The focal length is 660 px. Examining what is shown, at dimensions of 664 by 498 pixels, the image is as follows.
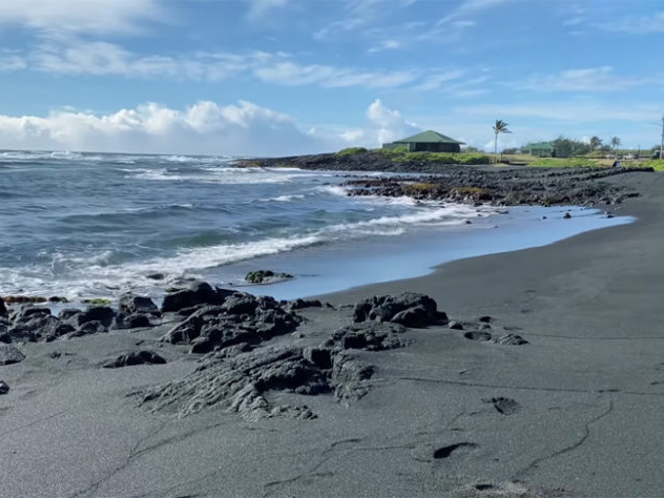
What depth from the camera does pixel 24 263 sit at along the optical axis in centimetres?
1233

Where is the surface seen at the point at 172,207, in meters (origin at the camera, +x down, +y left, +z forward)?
(-1.48, 5.66, 23.53)

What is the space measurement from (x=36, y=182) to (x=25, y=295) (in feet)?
99.2

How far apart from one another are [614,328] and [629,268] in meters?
4.20

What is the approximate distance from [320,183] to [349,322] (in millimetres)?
41595

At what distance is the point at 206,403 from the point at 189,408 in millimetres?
107

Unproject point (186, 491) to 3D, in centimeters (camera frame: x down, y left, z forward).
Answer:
(115, 69, 313)

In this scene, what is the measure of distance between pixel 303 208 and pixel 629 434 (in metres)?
23.0

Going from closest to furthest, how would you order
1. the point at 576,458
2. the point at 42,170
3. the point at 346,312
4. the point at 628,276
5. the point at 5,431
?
the point at 576,458 < the point at 5,431 < the point at 346,312 < the point at 628,276 < the point at 42,170

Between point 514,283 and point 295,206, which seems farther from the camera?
point 295,206

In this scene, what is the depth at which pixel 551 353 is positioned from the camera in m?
5.40

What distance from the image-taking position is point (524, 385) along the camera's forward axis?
4546 mm

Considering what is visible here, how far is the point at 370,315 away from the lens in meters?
6.42

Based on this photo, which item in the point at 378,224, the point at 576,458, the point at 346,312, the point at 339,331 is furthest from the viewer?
the point at 378,224

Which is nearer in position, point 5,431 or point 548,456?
point 548,456

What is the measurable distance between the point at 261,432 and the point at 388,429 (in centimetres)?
73

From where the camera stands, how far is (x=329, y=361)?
16.2ft

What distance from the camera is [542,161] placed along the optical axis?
74.7 meters

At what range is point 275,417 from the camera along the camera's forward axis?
4.01 meters

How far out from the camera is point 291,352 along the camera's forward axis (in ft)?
16.3

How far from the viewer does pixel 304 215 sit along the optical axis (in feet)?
75.2

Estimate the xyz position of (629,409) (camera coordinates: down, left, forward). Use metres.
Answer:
(0.99, -1.83, 4.04)

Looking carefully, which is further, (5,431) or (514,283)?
(514,283)
